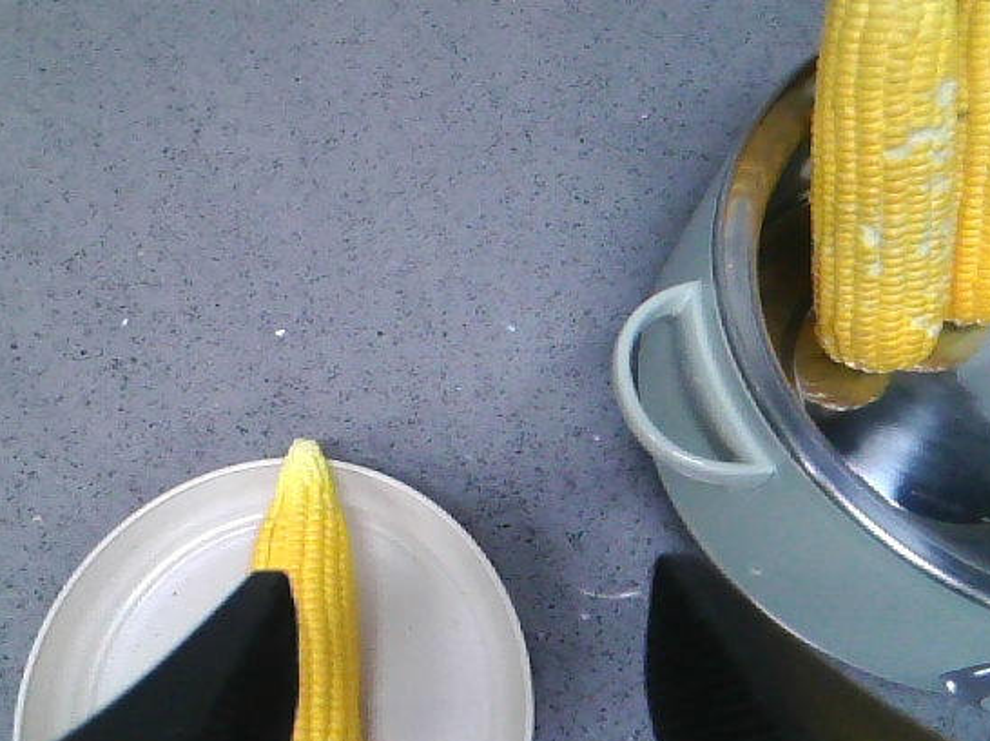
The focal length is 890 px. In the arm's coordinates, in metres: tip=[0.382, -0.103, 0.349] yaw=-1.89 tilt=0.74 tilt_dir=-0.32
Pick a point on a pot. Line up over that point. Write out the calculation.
Pot: pixel (887, 511)
Spot straight below the gripper: (454, 700)
Gap right in the picture ≈ 0.129 m
Gap up in the picture ≈ 0.050 m
Picture right, in the arm's axes = (cos(yaw), sin(yaw)) = (cos(-1.89), sin(-1.89)) = (-0.314, -0.949)
Picture up, in the arm's axes = (-sin(yaw), cos(yaw)) = (0.949, -0.314)
Move = gap right × picture right + gap up × picture up = 0.129 × (-0.314, -0.949) + 0.050 × (0.949, -0.314) = (0.007, -0.138) m
New position = tip + move = (0.382, -0.103) + (0.007, -0.138) = (0.389, -0.241) m
Distance to move = √(0.007² + (-0.138)²) = 0.138 m
Lined up already (within 0.02 m)? 0.138 ≥ 0.02, so no
